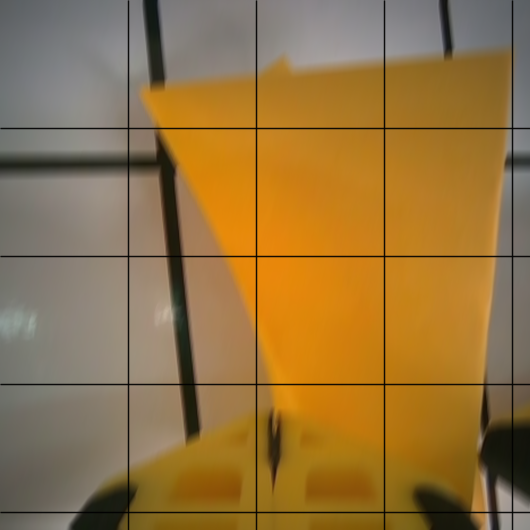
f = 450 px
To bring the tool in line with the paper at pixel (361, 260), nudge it right.
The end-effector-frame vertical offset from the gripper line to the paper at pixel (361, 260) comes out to 3 centimeters up.
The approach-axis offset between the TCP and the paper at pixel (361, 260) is 3 centimeters.
